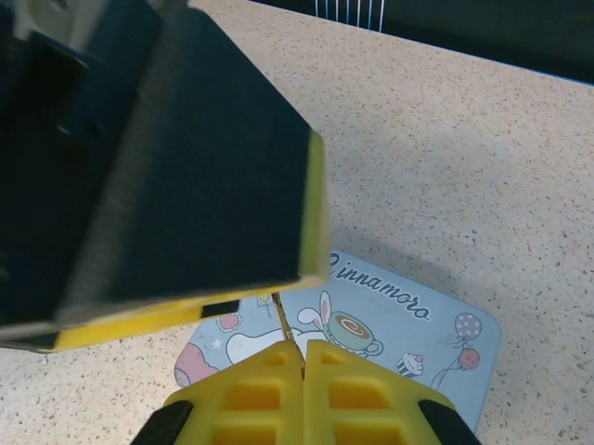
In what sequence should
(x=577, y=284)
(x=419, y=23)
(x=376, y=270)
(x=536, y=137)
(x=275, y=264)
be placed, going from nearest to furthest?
(x=275, y=264)
(x=376, y=270)
(x=577, y=284)
(x=536, y=137)
(x=419, y=23)

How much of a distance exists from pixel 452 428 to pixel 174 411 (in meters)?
0.045

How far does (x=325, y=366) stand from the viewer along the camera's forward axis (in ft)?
0.250

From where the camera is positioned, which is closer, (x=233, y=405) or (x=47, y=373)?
(x=233, y=405)

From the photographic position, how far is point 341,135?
0.421 m

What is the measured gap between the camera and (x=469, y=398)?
0.665 feet

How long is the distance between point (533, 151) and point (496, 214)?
96 mm

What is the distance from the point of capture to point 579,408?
0.844 feet

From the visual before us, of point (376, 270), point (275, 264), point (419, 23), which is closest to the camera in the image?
point (275, 264)

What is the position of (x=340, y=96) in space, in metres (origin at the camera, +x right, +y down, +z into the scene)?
(0.052, -0.163, 0.455)

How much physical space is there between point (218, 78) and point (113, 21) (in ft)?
0.070

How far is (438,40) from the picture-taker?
0.501 metres

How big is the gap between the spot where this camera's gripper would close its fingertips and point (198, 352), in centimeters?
16.2

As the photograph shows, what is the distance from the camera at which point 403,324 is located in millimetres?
228

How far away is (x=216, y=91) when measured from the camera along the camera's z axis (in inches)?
2.57

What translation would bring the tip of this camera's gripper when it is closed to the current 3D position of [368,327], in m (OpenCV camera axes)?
(0.043, 0.030, 0.136)

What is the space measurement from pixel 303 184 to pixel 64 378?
0.340 metres

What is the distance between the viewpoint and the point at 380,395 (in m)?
0.070

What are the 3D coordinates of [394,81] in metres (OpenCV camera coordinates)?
(0.123, -0.185, 0.459)

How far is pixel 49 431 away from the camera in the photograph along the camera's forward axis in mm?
289

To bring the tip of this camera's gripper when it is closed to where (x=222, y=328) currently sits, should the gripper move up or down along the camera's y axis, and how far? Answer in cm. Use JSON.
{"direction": "down", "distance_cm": 3.3}

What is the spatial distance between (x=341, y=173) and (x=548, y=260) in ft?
0.683

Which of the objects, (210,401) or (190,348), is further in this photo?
(190,348)

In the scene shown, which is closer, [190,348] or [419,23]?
[190,348]

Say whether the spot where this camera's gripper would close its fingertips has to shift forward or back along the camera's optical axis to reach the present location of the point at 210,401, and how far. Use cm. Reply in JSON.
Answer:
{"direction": "back", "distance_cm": 2.9}

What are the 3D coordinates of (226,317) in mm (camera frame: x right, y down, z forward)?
(-48, 61, 243)

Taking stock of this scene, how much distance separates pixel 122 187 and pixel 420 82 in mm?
473
